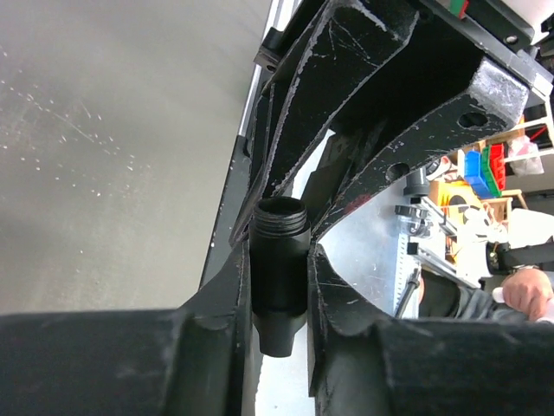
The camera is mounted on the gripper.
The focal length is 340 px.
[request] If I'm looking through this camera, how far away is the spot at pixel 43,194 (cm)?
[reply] Roughly 29 cm.
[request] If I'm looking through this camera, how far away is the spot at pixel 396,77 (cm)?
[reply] Roughly 11 cm.
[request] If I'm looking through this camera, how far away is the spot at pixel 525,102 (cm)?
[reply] Roughly 10 cm.
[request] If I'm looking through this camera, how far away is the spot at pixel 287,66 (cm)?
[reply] Roughly 15 cm.
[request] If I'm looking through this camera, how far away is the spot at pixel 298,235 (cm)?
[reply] Roughly 12 cm.
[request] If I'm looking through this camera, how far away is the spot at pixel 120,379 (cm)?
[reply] Roughly 3 cm.
